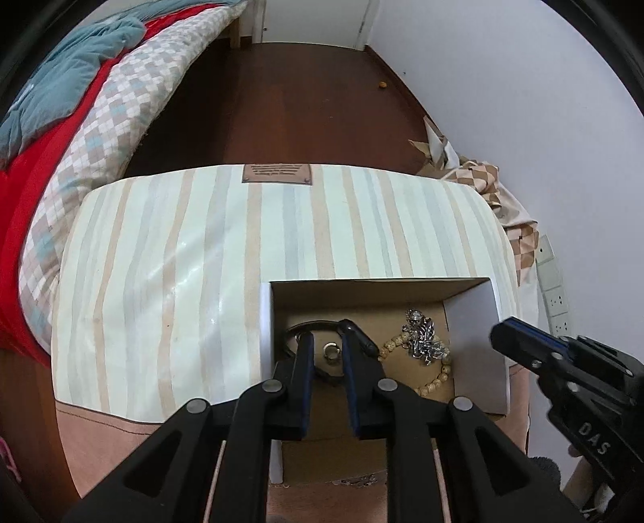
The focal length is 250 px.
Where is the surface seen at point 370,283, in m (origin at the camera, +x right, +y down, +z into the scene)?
(0.028, 0.006, 0.150)

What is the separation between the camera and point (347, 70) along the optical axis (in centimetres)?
120.1

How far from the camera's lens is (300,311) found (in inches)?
7.59

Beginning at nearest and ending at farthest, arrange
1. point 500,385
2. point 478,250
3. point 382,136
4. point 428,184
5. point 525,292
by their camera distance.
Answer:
point 500,385
point 478,250
point 428,184
point 525,292
point 382,136

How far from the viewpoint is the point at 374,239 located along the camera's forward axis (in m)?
0.238

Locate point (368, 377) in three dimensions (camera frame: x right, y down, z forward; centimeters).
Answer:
(1.7, 4.0, 8.8)

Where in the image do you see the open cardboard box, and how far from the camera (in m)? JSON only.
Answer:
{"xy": [475, 297], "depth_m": 0.179}

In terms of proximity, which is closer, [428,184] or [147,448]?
[147,448]

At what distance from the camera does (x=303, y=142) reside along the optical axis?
0.867m

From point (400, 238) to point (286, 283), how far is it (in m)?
0.152

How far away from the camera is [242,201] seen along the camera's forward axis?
0.223m

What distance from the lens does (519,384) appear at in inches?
8.45

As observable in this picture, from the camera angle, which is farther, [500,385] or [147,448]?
[500,385]

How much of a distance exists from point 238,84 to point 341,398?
1430mm

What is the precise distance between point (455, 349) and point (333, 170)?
22.6cm

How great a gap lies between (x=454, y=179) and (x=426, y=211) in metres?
0.445

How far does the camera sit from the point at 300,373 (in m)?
0.092

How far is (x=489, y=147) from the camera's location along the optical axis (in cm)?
71.3
